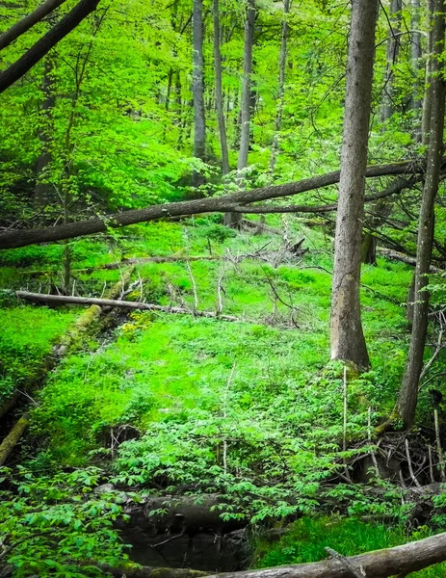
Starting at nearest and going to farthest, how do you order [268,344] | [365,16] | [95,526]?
[95,526] → [365,16] → [268,344]

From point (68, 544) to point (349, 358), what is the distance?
5340 millimetres

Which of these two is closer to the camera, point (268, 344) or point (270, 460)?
point (270, 460)

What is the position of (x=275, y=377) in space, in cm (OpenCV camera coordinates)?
(82, 136, 815)

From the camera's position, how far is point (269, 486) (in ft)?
18.4

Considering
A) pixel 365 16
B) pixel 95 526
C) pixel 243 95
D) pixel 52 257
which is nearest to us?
pixel 95 526

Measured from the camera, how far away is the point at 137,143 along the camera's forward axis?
12.3 metres

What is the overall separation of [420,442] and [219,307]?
5.49 meters

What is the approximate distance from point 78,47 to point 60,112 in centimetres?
136

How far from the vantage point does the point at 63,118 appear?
1138 cm

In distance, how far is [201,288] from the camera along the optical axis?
507 inches

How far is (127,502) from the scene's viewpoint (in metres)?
6.24

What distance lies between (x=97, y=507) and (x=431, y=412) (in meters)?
5.10

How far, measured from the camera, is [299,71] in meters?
22.2

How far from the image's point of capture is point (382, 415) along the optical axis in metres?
6.85

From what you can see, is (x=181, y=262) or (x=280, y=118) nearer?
(x=181, y=262)

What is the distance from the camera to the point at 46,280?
39.5 ft

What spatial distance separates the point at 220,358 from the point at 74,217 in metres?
6.01

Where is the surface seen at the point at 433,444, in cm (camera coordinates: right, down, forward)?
(267, 197, 670)

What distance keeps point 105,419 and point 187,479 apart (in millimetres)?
2023

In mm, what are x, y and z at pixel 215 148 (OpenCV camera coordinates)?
(-338, -6151, 23203)

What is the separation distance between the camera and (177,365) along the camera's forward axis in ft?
29.3

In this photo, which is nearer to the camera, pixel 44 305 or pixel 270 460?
pixel 270 460
